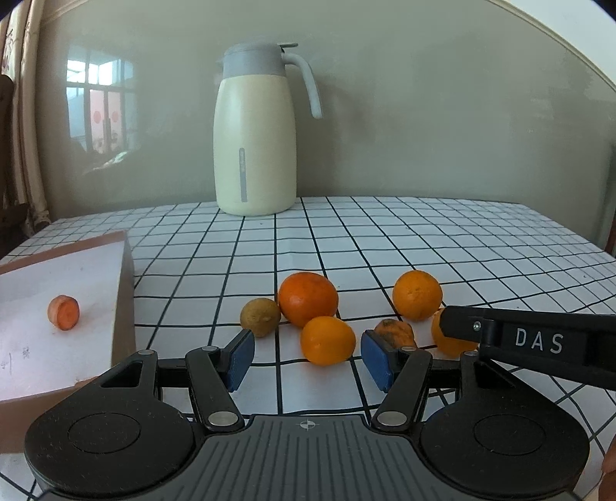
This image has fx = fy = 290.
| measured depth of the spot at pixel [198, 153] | 0.498 meters |
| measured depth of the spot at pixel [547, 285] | 0.248 meters |
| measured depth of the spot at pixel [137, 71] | 0.402 meters |
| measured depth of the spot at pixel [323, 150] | 0.522 meters |
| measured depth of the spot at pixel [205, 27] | 0.385 meters |
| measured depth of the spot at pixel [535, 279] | 0.263 meters |
